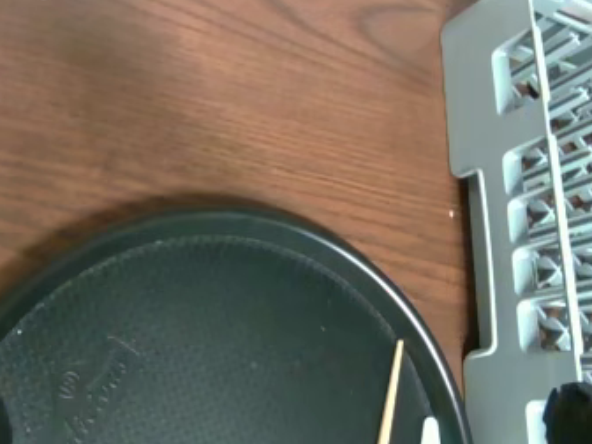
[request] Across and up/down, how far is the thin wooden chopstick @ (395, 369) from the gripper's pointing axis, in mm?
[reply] right: 84 mm, down: 216 mm
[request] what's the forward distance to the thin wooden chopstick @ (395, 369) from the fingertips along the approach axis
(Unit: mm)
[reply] 256 mm
